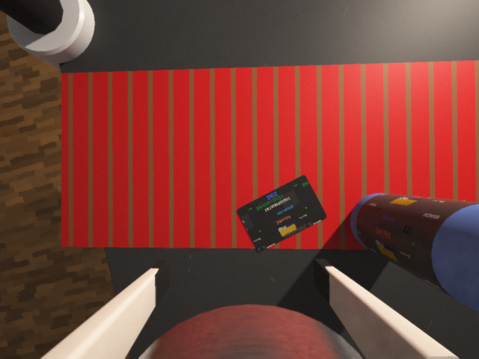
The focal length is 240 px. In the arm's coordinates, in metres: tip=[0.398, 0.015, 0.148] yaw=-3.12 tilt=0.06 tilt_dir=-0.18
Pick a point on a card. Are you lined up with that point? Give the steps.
Card: pixel (281, 213)
Spot straight below the gripper: (245, 236)
Offset right in the picture ≈ 0.041 m
Offset up in the picture ≈ 0.026 m
Picture right, in the arm's axes = (cos(yaw), sin(yaw)) = (cos(-3.12), sin(-3.12)) = (-1.000, -0.022)
Picture up, in the arm's axes = (-sin(yaw), cos(yaw)) = (0.022, -1.000)
Move = offset right × picture right + offset up × picture up = 0.041 × (-1.000, -0.022) + 0.026 × (0.022, -1.000) = (-0.040, -0.027) m
Goal = tip + move = (0.398, 0.015) + (-0.040, -0.027) = (0.358, -0.012) m
Distance to move = √((-0.040)² + (-0.027)²) = 0.048 m
Lined up (within 0.02 m)? 0.048 ≥ 0.02, so no
